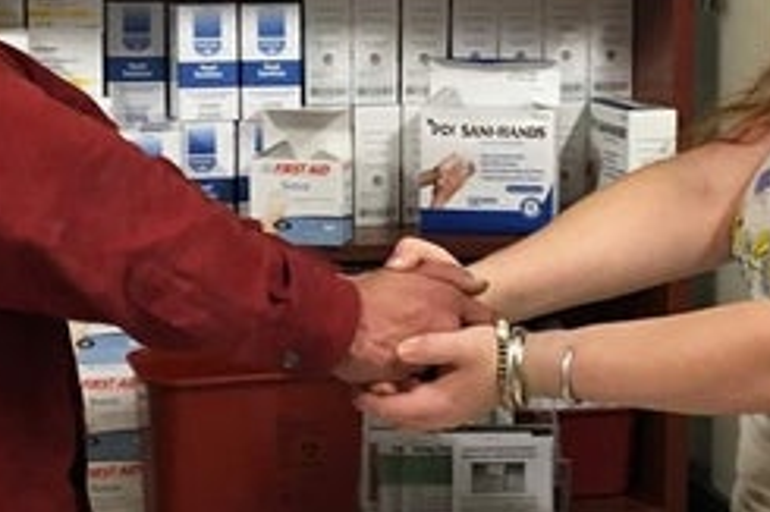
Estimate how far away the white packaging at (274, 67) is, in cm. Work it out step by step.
Edges: (267, 3), (271, 109)
Actual size ≈ 15.3 cm
Apparent size = √((271 − 267)² + (109 − 3)²) = 106 px
Focal length ≈ 1570 px
Distance from the camera = focal length × actual size / apparent size = 1570 × 15.3 / 106 = 226.6 cm
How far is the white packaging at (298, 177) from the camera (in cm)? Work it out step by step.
Edges: (298, 108), (298, 245)
Actual size ≈ 19.0 cm
Apparent size = 245 − 108 = 137 px
Distance from the camera = focal length × actual size / apparent size = 1570 × 19.0 / 137 = 217.7 cm
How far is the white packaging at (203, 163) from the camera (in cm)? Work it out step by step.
Edges: (229, 120), (229, 205)
Actual size ≈ 12.0 cm
Apparent size = 205 − 120 = 85 px
Distance from the camera = focal length × actual size / apparent size = 1570 × 12.0 / 85 = 221.6 cm
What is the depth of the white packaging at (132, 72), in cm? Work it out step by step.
Edges: (137, 1), (137, 126)
Actual size ≈ 18.1 cm
Apparent size = 126 − 1 = 125 px
Distance from the camera = focal length × actual size / apparent size = 1570 × 18.1 / 125 = 227.3 cm
